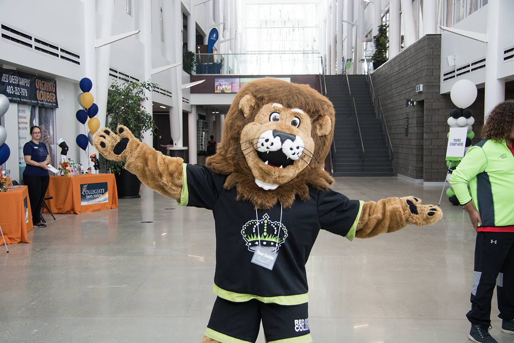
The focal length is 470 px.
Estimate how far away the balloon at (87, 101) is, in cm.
892.2
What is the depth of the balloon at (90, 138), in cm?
891.0
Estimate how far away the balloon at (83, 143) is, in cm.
907.0
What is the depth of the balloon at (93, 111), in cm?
904.7
